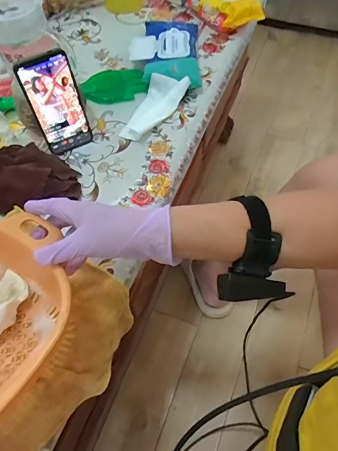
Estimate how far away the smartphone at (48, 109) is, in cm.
55.0
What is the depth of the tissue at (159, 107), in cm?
63.6
